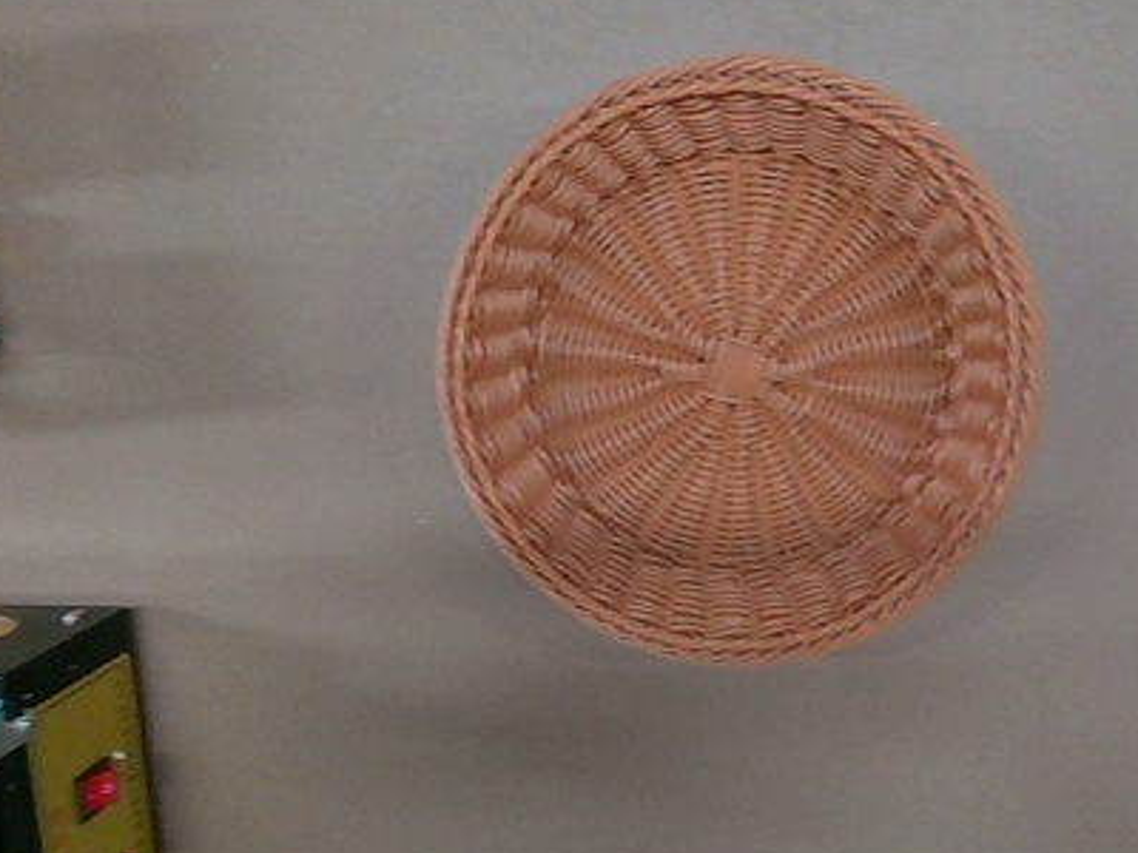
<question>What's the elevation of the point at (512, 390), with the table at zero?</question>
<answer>25 mm</answer>
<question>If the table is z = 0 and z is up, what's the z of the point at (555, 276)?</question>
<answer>17 mm</answer>
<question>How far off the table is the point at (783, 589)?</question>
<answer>28 mm</answer>
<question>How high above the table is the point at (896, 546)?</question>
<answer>35 mm</answer>
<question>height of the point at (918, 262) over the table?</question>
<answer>17 mm</answer>
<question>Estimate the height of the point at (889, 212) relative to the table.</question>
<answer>19 mm</answer>
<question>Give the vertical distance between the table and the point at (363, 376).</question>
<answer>0 mm</answer>
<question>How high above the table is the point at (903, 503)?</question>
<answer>23 mm</answer>
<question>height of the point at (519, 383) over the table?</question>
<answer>21 mm</answer>
